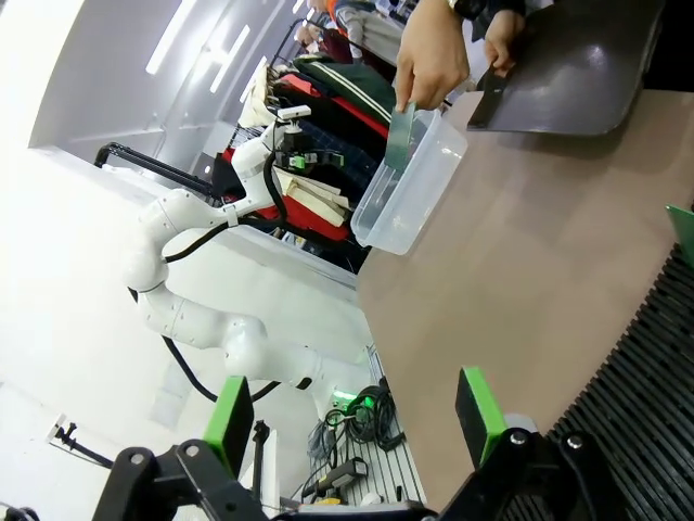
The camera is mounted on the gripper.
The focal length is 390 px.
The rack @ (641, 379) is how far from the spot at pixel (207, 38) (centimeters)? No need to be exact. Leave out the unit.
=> 448
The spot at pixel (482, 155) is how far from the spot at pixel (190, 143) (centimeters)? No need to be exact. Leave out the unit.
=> 534
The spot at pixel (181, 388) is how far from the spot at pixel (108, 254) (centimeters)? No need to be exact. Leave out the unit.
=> 91
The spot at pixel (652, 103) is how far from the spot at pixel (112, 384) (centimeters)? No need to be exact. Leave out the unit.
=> 276
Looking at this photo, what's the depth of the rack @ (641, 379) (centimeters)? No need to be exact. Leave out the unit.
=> 24
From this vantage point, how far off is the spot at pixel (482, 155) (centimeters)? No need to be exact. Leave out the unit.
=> 70
